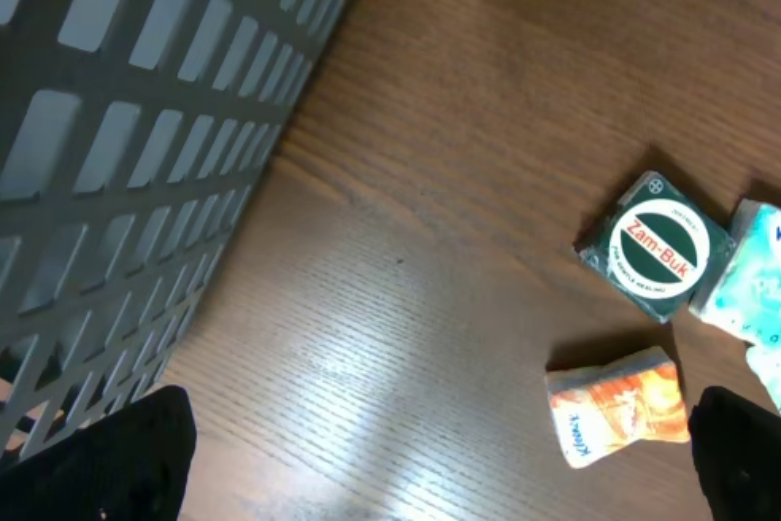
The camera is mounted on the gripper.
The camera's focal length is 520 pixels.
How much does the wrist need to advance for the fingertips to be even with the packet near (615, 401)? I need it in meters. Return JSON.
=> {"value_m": 0.148}
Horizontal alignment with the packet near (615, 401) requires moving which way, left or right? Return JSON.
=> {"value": "right"}
